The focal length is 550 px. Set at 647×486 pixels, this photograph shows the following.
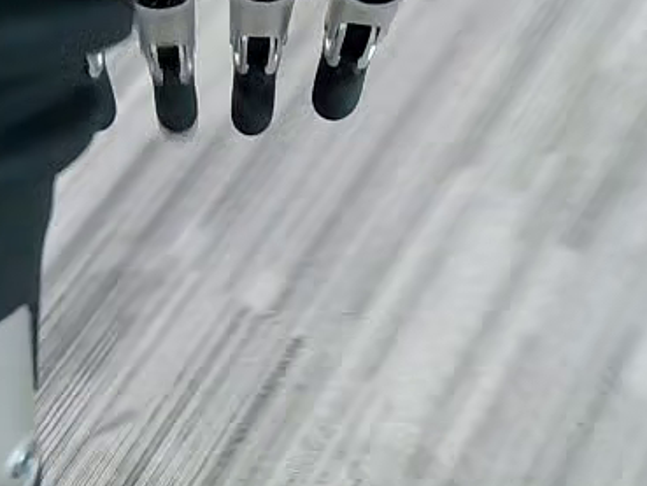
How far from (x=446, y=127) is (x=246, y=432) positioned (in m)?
0.389

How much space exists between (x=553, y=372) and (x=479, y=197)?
7.20 inches

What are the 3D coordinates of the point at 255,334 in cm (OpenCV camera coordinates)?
(-6.9, 9.3, 56.3)

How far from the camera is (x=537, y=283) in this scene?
23.56 inches

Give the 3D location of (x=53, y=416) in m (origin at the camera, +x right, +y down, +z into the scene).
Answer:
(-0.270, 0.176, 0.515)

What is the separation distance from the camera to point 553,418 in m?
0.558

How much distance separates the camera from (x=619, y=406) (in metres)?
0.565

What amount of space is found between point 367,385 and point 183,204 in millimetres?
273

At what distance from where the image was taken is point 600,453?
0.550m

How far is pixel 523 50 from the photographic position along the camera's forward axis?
68.7 cm

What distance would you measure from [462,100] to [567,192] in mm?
144

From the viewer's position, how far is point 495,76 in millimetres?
674

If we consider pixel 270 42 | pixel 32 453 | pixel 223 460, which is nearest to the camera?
pixel 32 453

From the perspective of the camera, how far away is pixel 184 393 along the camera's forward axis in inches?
21.07

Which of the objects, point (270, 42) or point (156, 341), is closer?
point (270, 42)

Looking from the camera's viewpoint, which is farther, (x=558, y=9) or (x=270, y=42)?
(x=558, y=9)

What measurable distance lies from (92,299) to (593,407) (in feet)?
1.614

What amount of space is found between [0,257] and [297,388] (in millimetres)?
506

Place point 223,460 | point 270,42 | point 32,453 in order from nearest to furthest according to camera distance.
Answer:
point 32,453 < point 270,42 < point 223,460

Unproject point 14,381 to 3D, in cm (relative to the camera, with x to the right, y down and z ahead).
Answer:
(-4.4, 2.0, 7.2)

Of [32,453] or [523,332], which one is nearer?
[32,453]

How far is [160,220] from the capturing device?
0.597m

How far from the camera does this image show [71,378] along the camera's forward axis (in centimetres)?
52.8
